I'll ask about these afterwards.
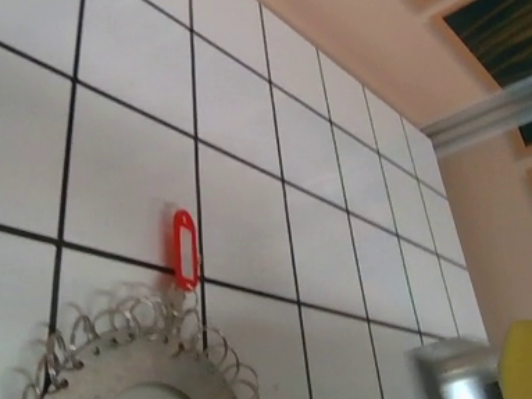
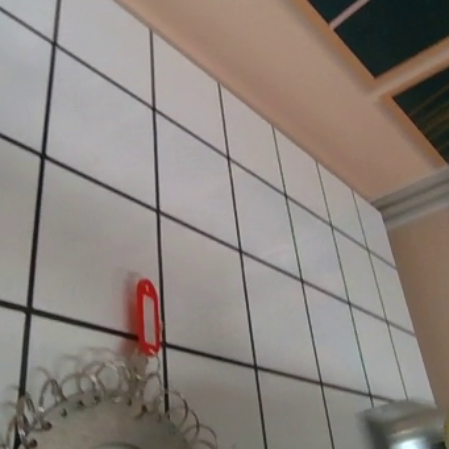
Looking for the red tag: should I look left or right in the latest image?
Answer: left
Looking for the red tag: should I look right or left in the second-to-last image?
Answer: left
